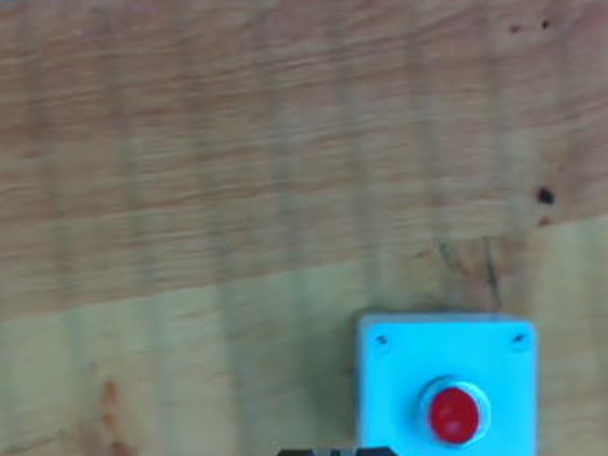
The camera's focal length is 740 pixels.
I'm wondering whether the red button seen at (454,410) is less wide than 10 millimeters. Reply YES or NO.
NO.
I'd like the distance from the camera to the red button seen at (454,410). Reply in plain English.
In this image, the depth of the red button seen at (454,410) is roughly 0.311 meters.
